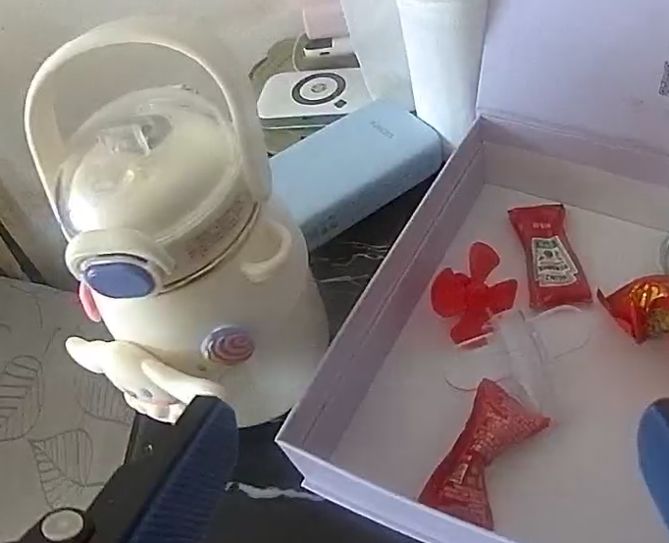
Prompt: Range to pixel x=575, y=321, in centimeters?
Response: It's 30.4 centimeters away.

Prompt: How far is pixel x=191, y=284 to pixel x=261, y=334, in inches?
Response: Roughly 1.5 inches in a straight line.

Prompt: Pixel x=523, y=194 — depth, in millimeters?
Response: That's 365 millimeters.

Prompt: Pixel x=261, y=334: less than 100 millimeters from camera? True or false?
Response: false

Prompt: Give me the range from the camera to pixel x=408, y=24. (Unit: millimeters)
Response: The depth is 330 millimeters.

